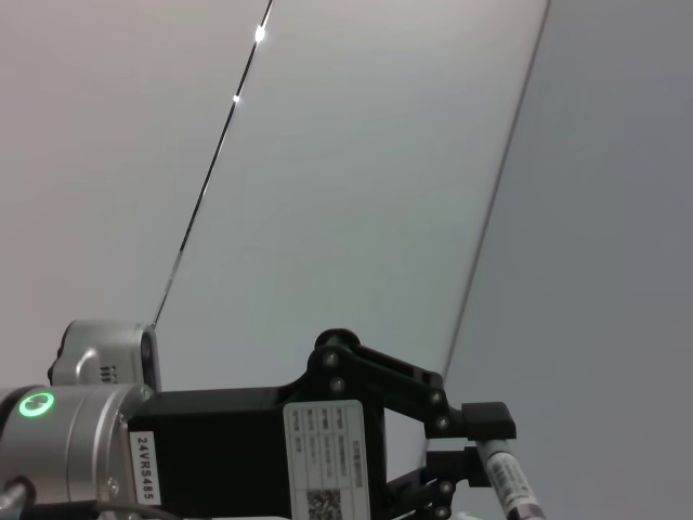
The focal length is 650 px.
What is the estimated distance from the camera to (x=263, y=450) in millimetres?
218

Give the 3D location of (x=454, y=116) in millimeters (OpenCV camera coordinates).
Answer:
(129, -185, 839)

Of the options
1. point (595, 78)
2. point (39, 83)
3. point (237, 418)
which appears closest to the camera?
point (237, 418)

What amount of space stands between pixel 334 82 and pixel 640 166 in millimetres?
353

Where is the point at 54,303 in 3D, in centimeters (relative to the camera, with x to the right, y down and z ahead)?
(-29.7, 4.2, 65.7)

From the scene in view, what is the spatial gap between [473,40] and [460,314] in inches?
13.96

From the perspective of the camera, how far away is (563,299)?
2.272 ft

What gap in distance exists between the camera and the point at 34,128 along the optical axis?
0.651 meters

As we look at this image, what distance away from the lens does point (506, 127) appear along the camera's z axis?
0.868m

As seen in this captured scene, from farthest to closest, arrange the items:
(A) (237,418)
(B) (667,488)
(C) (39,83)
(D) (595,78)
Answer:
(D) (595,78) → (C) (39,83) → (B) (667,488) → (A) (237,418)

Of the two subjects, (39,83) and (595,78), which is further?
(595,78)

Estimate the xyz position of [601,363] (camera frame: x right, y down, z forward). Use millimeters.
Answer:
(235, 97, 626)

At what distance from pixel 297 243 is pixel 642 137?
0.384 meters

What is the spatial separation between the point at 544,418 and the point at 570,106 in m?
0.373

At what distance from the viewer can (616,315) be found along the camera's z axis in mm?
630

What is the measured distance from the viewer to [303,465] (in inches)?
8.59

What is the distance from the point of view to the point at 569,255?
2.324ft

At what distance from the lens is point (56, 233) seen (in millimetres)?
658

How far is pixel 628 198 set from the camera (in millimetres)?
666

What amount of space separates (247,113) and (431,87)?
240 mm

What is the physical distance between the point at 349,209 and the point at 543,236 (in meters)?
0.226

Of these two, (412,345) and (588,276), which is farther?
(412,345)

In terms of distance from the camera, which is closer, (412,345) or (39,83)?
(39,83)
